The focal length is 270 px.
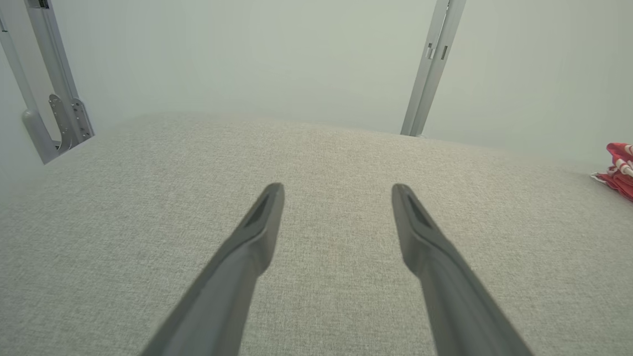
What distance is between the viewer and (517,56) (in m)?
0.627

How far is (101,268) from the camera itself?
0.202 meters

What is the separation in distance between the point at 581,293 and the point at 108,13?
91.1 cm

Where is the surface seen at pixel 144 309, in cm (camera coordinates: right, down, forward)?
(-11.5, 8.8, 18.1)

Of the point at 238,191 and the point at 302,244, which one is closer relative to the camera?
the point at 302,244

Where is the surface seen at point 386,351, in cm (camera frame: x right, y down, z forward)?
(4.6, 11.4, 17.3)

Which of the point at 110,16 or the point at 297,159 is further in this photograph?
the point at 110,16

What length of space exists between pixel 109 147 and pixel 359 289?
34.2 centimetres

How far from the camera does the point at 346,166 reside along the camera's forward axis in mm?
340

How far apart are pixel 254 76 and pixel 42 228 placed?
539mm

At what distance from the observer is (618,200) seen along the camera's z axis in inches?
13.63

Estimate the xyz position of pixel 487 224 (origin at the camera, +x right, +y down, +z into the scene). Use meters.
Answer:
(0.181, 0.050, 0.274)

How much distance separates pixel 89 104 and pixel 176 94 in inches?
9.81

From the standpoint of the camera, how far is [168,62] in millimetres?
654

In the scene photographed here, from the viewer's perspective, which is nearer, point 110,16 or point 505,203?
point 505,203

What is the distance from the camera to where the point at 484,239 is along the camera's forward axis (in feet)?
0.841

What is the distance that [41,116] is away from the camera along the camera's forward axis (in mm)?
709

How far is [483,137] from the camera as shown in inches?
30.05

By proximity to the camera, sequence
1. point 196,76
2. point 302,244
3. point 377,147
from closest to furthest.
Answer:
point 302,244 → point 377,147 → point 196,76

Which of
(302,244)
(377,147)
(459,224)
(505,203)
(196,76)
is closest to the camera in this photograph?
(302,244)

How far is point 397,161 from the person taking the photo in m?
0.364

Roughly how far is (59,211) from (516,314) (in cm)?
39.6

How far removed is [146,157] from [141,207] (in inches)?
3.59
